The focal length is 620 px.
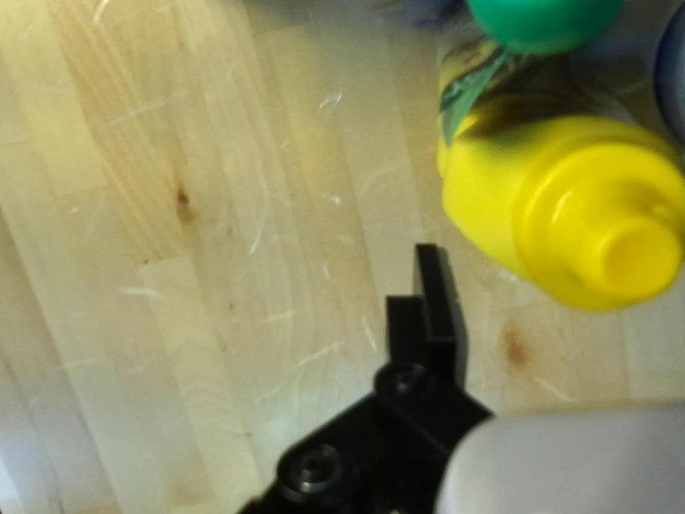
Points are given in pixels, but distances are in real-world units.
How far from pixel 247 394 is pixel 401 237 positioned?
116 millimetres

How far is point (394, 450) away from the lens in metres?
0.100

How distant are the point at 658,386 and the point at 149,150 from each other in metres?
0.268

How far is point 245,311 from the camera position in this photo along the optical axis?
1.011 feet

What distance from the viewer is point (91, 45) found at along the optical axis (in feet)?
0.911

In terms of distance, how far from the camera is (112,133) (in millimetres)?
289

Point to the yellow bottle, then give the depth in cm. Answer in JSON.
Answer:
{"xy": [570, 212], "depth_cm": 13.4}

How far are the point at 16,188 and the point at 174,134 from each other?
8.4cm

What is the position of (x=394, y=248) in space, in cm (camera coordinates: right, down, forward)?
(2.5, -0.4, 29.0)

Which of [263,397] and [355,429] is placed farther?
[263,397]

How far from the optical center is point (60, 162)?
11.64 inches

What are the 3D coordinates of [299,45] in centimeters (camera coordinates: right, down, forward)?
(-1.8, -9.1, 26.7)

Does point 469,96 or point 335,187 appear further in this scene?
point 335,187

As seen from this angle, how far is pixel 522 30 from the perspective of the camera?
114mm

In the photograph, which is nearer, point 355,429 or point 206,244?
point 355,429

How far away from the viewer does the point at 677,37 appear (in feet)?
0.449

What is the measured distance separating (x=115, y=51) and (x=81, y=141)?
0.146ft

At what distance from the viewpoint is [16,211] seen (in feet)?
1.003
